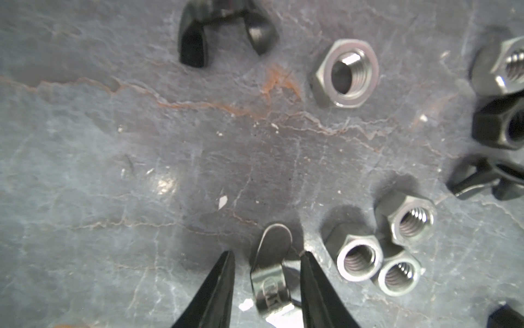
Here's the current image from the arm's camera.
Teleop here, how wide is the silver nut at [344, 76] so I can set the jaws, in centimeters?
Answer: Looks like 2.6 cm.
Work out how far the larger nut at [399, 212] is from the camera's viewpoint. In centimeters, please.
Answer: Its depth is about 8.6 cm.
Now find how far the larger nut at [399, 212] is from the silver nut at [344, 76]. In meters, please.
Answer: It comes to 0.064 m.
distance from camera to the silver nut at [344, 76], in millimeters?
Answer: Roughly 82 mm.
